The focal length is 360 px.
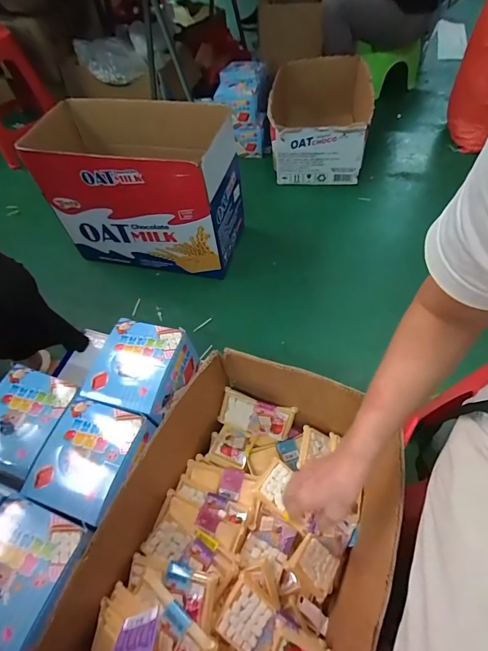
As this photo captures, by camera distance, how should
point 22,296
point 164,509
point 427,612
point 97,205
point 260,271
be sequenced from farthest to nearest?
point 260,271
point 97,205
point 22,296
point 164,509
point 427,612

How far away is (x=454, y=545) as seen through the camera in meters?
0.314

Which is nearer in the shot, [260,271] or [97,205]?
[97,205]

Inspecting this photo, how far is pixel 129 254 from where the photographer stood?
1.272 metres

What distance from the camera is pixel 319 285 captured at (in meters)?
1.268

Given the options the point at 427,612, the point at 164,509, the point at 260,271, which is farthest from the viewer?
the point at 260,271

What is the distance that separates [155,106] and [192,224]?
36.2cm

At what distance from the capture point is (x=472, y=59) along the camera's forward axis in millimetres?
1421

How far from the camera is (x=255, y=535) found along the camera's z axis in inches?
23.10

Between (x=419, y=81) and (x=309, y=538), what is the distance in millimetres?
2244

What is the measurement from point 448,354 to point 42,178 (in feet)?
3.789

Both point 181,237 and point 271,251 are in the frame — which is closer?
point 181,237

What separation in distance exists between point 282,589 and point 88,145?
4.497 feet

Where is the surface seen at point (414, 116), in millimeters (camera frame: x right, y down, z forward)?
(820, -1005, 1741)

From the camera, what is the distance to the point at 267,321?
1.204 m

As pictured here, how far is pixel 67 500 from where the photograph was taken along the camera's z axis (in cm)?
54.5

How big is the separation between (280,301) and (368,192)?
1.955 ft

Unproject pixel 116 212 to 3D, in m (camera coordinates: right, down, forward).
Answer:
(-0.389, -0.345, 1.101)

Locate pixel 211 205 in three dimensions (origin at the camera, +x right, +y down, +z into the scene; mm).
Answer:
(-92, -336, 1015)

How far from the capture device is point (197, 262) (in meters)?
1.200

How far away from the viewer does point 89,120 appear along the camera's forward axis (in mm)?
1144

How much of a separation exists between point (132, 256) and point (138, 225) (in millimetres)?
173

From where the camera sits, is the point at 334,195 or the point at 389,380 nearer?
the point at 389,380
